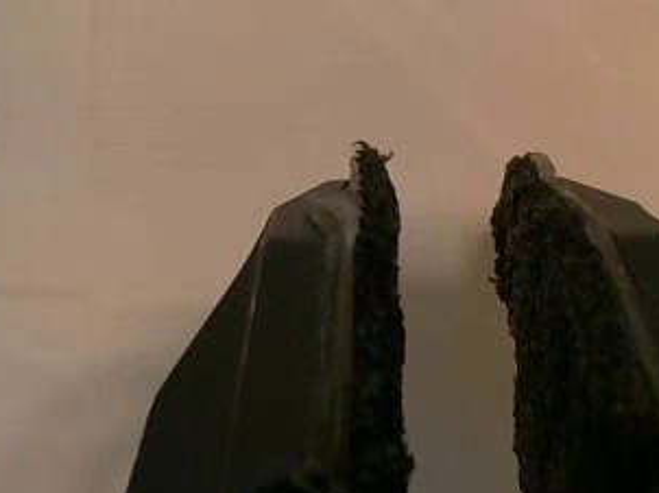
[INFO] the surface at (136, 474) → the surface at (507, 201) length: 6.7cm.
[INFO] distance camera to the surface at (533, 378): 8.6cm.
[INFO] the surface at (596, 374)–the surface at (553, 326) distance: 1.1cm.
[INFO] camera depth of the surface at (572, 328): 7.5cm.
